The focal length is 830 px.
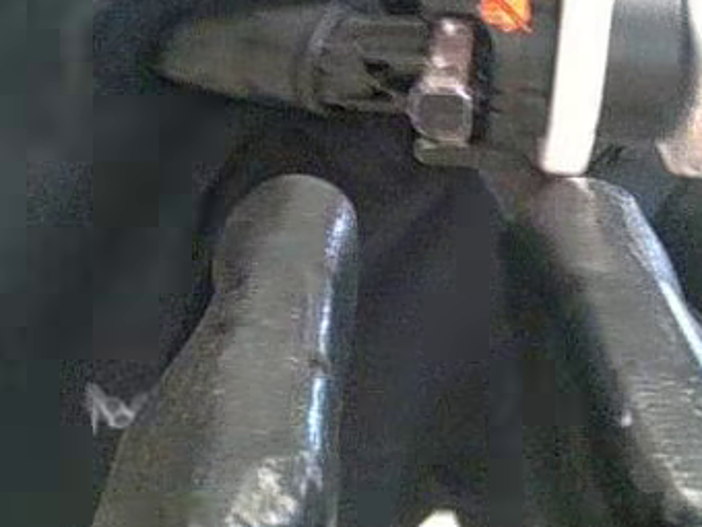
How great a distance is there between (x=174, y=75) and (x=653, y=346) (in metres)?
0.145

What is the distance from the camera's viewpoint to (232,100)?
197 mm

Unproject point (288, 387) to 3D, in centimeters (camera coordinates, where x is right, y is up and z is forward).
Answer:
(-0.5, -0.9, 6.4)

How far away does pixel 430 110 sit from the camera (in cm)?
15.8

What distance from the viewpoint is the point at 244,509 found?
57mm

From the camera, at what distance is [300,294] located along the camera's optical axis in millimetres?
75

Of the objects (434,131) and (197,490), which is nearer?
(197,490)

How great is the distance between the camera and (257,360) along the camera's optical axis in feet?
0.216

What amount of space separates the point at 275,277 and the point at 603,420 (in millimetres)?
31

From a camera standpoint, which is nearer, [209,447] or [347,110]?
[209,447]

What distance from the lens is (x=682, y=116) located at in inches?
7.09

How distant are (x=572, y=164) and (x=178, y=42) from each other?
9.0cm

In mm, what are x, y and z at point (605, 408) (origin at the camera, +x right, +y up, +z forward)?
(19, -11, 64)

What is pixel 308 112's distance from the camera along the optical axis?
0.635 feet

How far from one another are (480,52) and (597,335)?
105 mm

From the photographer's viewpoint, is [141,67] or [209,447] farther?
[141,67]

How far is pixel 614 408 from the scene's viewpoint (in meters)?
0.063

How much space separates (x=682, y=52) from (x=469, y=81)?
1.89 inches

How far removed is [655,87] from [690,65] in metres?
0.010

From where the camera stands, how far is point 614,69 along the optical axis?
0.169m

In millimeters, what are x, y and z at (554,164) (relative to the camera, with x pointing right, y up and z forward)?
(41, 20, 165)
